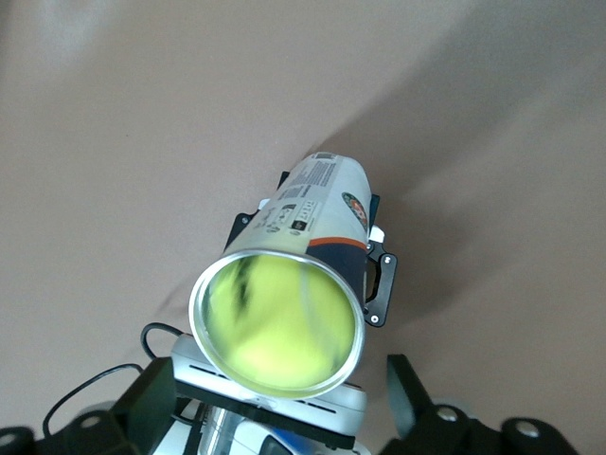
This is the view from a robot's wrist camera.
<question>by how far is the tennis ball above or below the gripper axis in the wrist cam image
Give it in metres. Reply in plain English.</question>
<answer>Offset is 0.016 metres up.</answer>
<question>the depth at the tennis ball? Give it in metres. Reply in plain English.</question>
<answer>0.171 metres.</answer>
